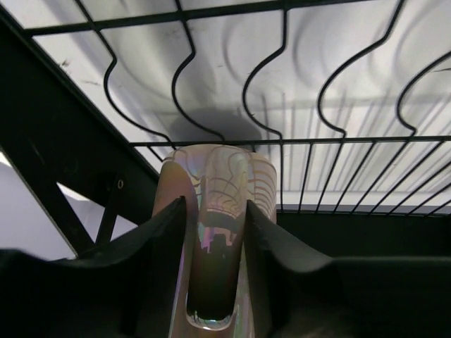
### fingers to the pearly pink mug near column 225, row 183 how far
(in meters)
It measures 0.023 meters.

